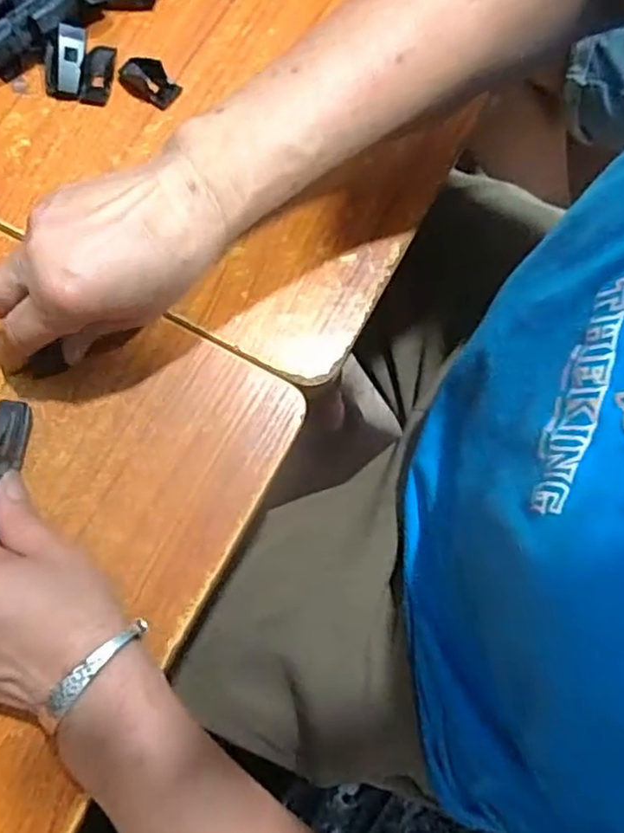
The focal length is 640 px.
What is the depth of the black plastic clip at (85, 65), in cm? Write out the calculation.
Opposite edges: (81, 27), (81, 102)
Physical span ≈ 4.7 cm
Apparent span = 102 − 27 = 75 px
Distance from the camera = focal length × physical span / apparent span = 640 × 4.7 / 75 = 40.1 cm
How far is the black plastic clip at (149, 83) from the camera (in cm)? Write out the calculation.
Opposite edges: (126, 61), (173, 103)
Physical span ≈ 4.0 cm
Apparent span = √((173 − 126)² + (103 − 61)²) = 63 px
Distance from the camera = focal length × physical span / apparent span = 640 × 4.0 / 63 = 40.6 cm
